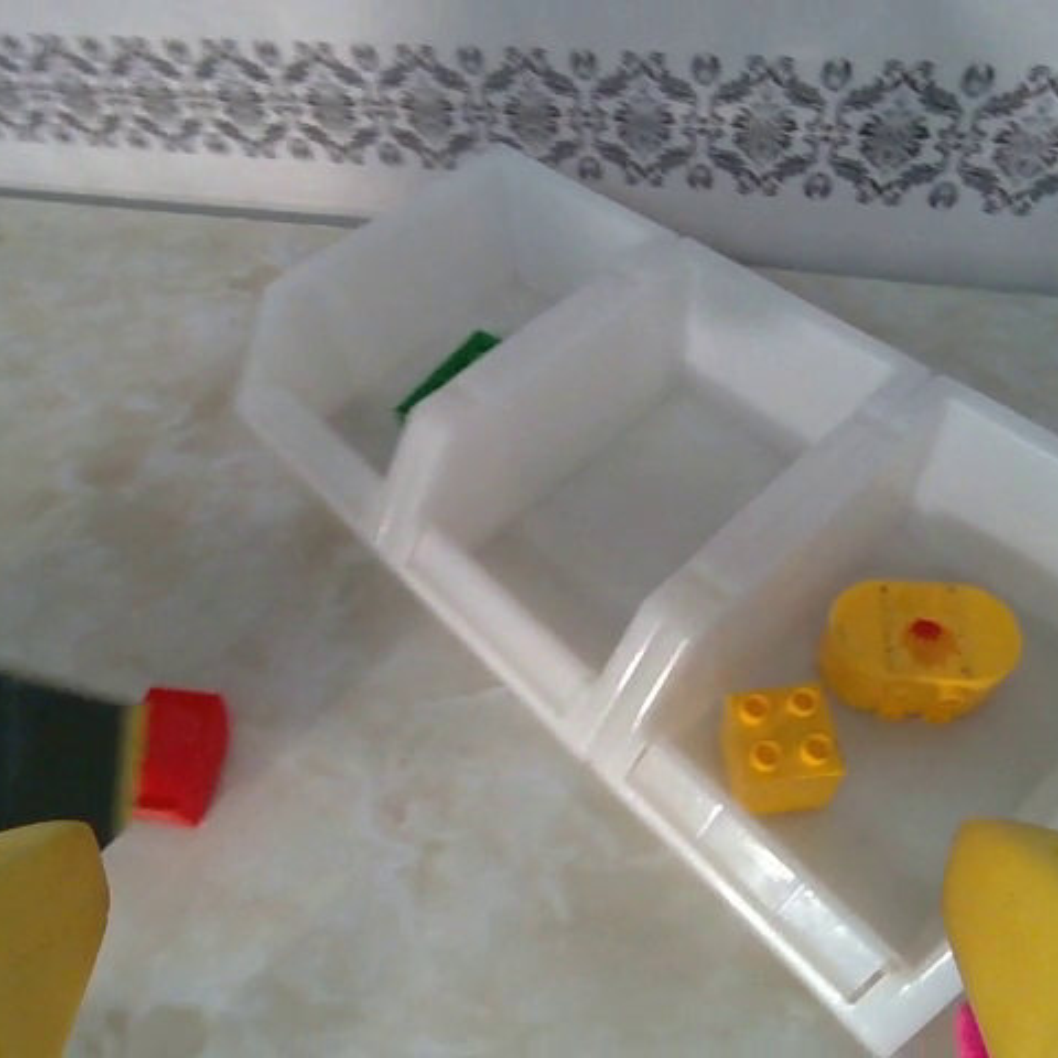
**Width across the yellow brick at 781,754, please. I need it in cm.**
Roughly 3.7 centimetres.

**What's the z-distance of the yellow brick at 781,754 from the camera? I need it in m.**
Its depth is about 0.274 metres.

